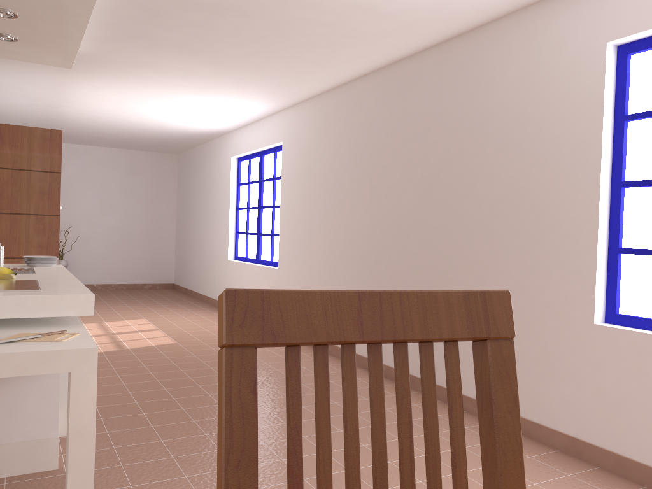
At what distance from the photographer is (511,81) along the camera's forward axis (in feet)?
11.2

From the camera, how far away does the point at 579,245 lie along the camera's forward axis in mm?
2975

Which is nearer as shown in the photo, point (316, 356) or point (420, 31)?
point (316, 356)

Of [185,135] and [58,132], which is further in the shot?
[185,135]

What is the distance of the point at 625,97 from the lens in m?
2.86

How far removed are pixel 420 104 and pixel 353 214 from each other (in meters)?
1.20

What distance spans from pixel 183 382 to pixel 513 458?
378 centimetres

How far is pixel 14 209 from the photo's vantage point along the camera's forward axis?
510 centimetres

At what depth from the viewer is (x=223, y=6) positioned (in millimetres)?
3483

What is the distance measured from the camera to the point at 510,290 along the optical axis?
11.1ft

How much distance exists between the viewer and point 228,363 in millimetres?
537

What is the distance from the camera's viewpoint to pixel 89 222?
32.1 ft

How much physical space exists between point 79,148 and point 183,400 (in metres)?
7.34

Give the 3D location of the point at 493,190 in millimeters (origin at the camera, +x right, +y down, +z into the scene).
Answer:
(1046, -339, 3520)

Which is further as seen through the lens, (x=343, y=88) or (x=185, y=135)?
(x=185, y=135)

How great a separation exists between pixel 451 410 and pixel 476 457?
2.53 m

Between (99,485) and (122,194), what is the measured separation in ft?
27.1

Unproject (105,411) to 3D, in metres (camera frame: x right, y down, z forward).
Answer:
(-1.34, 1.01, 3.42)

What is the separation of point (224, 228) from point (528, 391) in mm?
5576

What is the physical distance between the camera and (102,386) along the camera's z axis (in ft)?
12.9

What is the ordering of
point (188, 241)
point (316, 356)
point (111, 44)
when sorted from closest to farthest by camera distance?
point (316, 356)
point (111, 44)
point (188, 241)

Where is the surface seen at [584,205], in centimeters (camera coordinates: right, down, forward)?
(135, -21, 296)

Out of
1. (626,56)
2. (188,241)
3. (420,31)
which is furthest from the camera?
(188,241)
